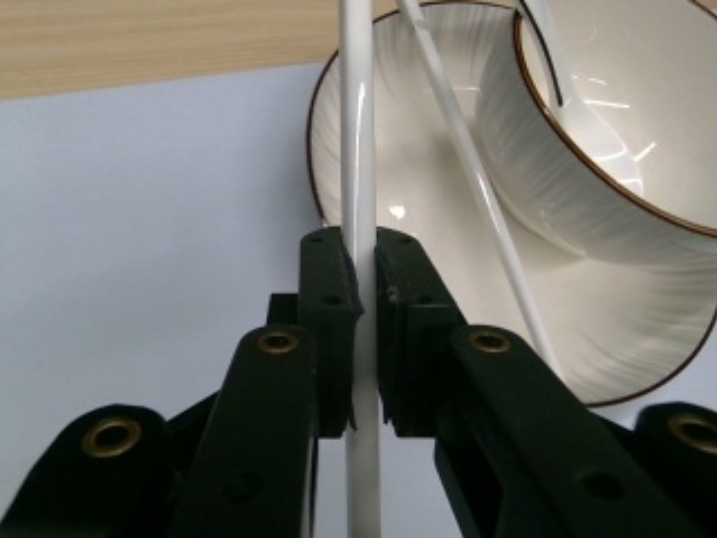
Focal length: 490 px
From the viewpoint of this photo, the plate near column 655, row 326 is 0.198 m away.
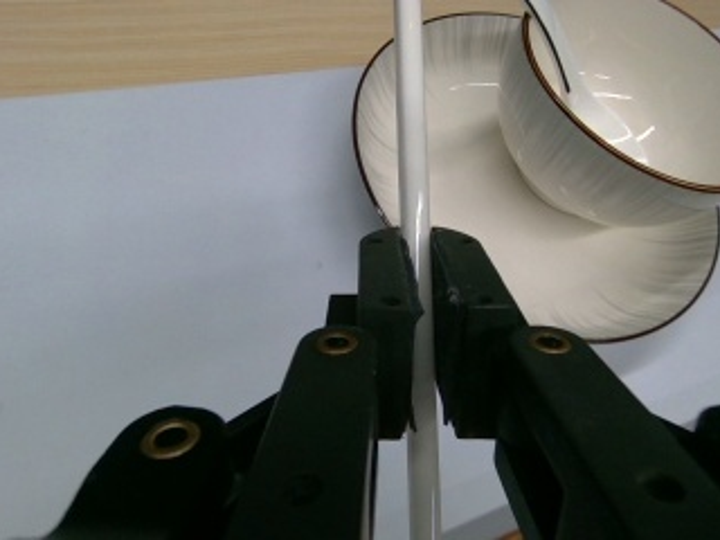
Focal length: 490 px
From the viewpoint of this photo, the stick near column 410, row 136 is 0.103 m away.
